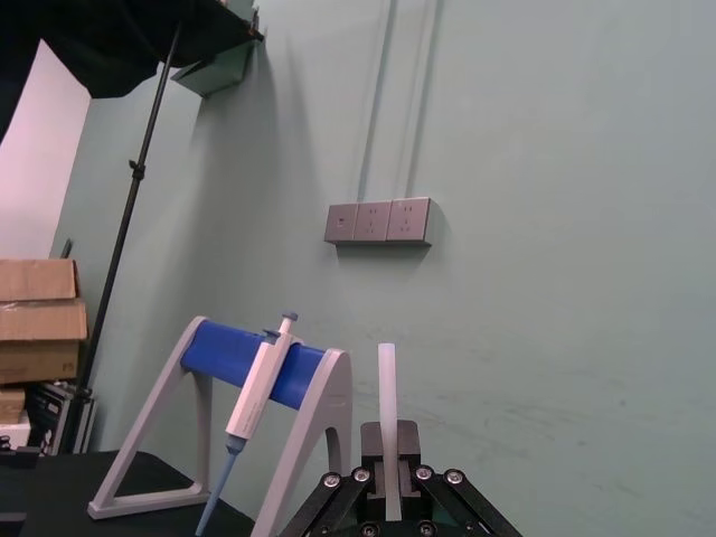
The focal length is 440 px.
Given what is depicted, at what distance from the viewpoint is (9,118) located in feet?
3.601

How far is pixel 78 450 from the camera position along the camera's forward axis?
155.6 cm

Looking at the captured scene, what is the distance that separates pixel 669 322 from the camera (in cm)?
60.5

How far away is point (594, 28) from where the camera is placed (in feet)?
2.455

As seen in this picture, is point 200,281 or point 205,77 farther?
point 205,77

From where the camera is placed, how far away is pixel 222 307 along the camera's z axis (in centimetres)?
126.9

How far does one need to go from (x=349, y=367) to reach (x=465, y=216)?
0.464m

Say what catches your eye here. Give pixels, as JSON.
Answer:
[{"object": "rod", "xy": [388, 392]}]

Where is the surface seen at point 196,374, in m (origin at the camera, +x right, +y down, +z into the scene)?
(-0.248, 0.147, 0.656)

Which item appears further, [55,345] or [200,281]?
[55,345]

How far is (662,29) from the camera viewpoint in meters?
0.681

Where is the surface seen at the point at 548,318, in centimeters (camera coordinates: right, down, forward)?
(29.9, 6.9, 70.6)

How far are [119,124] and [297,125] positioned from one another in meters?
1.391

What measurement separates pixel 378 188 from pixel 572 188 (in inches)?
16.06

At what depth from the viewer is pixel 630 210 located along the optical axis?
0.662 metres

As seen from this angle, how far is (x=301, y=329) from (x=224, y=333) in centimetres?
45.0

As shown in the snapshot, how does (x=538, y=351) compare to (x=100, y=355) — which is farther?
(x=100, y=355)

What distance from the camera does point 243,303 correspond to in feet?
3.973
